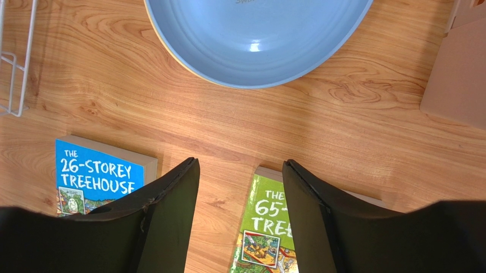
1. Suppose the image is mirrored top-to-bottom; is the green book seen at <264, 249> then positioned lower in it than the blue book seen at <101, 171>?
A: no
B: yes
A
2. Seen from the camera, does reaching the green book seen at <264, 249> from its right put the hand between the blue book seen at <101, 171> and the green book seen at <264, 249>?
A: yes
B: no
B
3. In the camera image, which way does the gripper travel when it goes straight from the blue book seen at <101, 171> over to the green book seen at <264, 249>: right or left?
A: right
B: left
A
